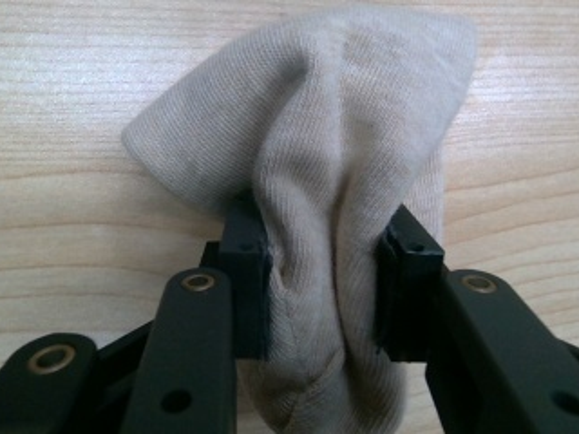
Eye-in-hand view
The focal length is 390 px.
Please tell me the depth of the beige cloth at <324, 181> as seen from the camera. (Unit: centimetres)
8.7 cm
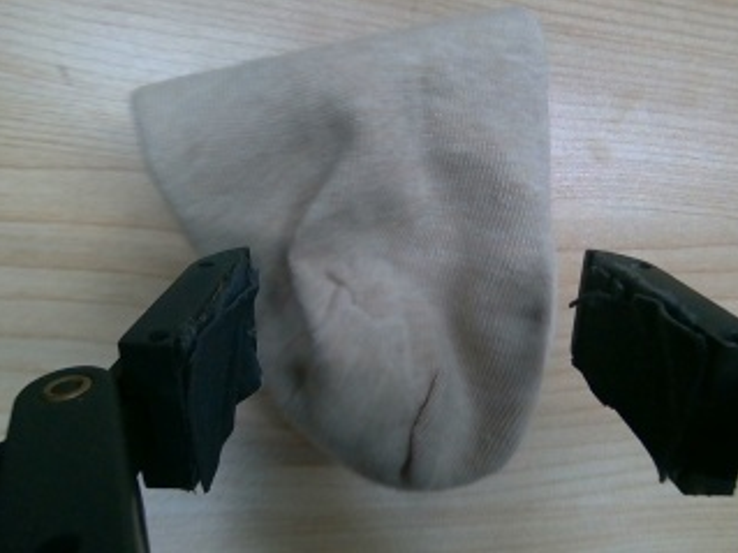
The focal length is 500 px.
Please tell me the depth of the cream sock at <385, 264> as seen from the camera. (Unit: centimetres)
11.0 cm
